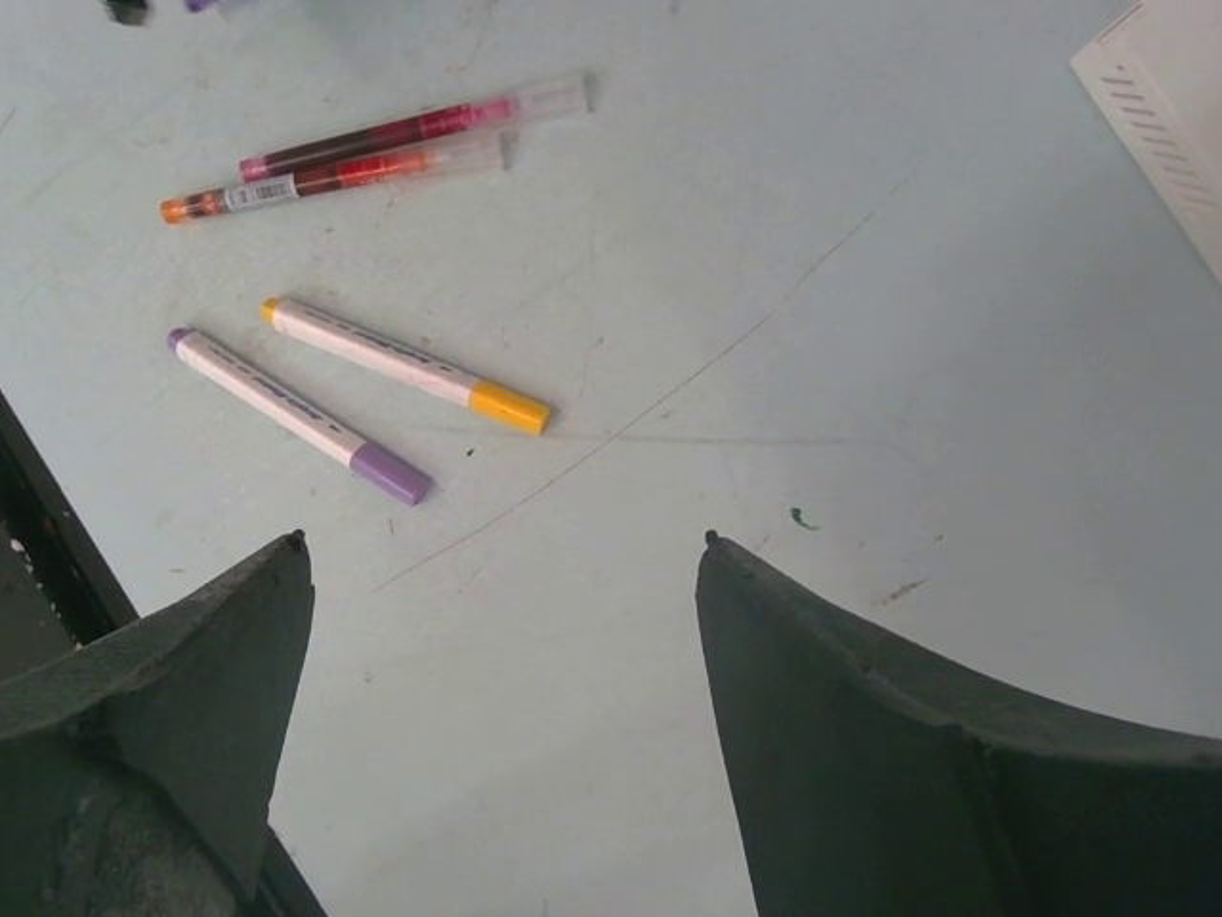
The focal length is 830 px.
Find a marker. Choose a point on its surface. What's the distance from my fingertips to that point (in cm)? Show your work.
Where the fingertips would meet: at (502, 552), depth ≈ 14.9 cm
Marker: at (377, 467), depth ≈ 32.6 cm
Forward = object depth − fingertip depth = 32.6 − 14.9 = 17.7 cm
Right of the fingertips ≈ -5.1 cm
Down from the fingertips ≈ -1.4 cm
Straight-line distance = √(forward² + right² + down²) = √(17.7² + (-5.1)² + (-1.4)²) = 18.5 cm
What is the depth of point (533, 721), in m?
0.331
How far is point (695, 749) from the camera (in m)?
0.323
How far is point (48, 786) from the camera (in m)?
0.063
